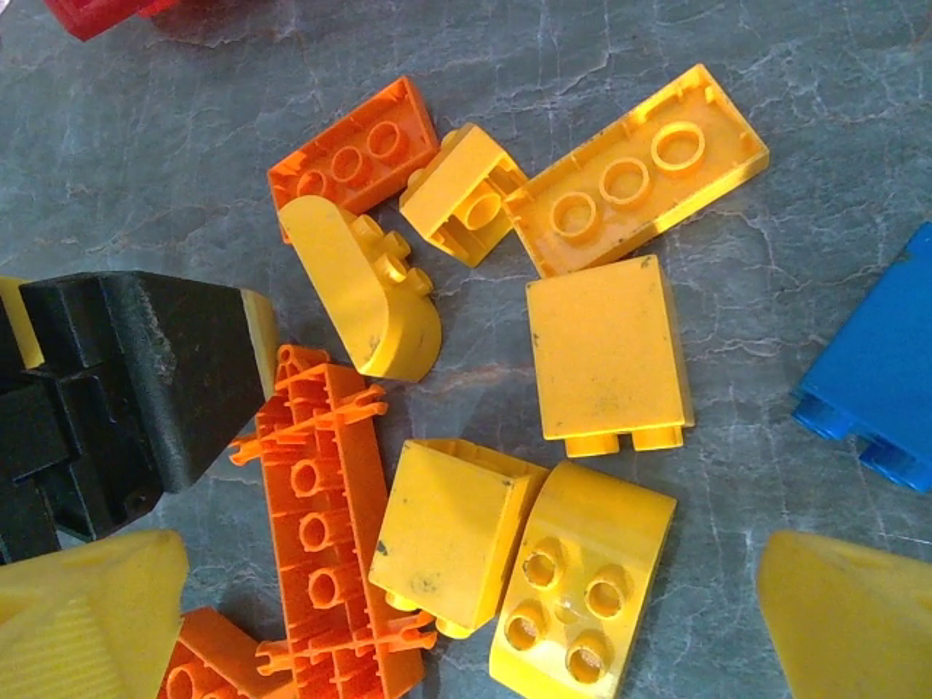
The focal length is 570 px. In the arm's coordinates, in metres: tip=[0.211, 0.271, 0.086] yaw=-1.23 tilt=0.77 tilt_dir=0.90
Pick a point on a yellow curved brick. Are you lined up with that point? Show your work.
Yellow curved brick: pixel (583, 590)
Where the gripper would land if lowered vertically: (571, 522)
Error right in the picture ≈ 0.003 m
Error up in the picture ≈ -0.016 m
Picture right, in the arm's axes = (cos(yaw), sin(yaw)) = (cos(-1.23), sin(-1.23)) = (0.334, -0.942)
Picture up, in the arm's axes = (-sin(yaw), cos(yaw)) = (0.942, 0.334)
Move = error right × picture right + error up × picture up = 0.003 × (0.334, -0.942) + (-0.016) × (0.942, 0.334) = (-0.014, -0.008) m
Goal = tip + move = (0.211, 0.271) + (-0.014, -0.008) = (0.197, 0.263) m
Length of the move = √((-0.014)² + (-0.008)²) = 0.016 m
Lined up (within 0.02 m)? 0.016 < 0.02, so yes
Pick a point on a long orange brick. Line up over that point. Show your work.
Long orange brick: pixel (335, 539)
Where the gripper would land if lowered vertically: (571, 522)
Error right in the picture ≈ -0.070 m
Error up in the picture ≈ -0.009 m
Picture right, in the arm's axes = (cos(yaw), sin(yaw)) = (cos(-1.23), sin(-1.23)) = (0.334, -0.942)
Picture up, in the arm's axes = (-sin(yaw), cos(yaw)) = (0.942, 0.334)
Move = error right × picture right + error up × picture up = -0.070 × (0.334, -0.942) + (-0.009) × (0.942, 0.334) = (-0.032, 0.063) m
Goal = tip + move = (0.211, 0.271) + (-0.032, 0.063) = (0.179, 0.334) m
Length of the move = √((-0.032)² + 0.063²) = 0.071 m
Lined up before moving (within 0.02 m)? 0.071 ≥ 0.02, so no
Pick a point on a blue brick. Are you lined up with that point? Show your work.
Blue brick: pixel (874, 379)
Where the gripper would land if lowered vertically: (571, 522)
Error right in the picture ≈ 0.064 m
Error up in the picture ≈ 0.030 m
Picture right, in the arm's axes = (cos(yaw), sin(yaw)) = (cos(-1.23), sin(-1.23)) = (0.334, -0.942)
Picture up, in the arm's axes = (-sin(yaw), cos(yaw)) = (0.942, 0.334)
Move = error right × picture right + error up × picture up = 0.064 × (0.334, -0.942) + 0.030 × (0.942, 0.334) = (0.050, -0.050) m
Goal = tip + move = (0.211, 0.271) + (0.050, -0.050) = (0.261, 0.221) m
Length of the move = √(0.050² + (-0.050)²) = 0.071 m
Lined up (within 0.02 m)? 0.071 ≥ 0.02, so no
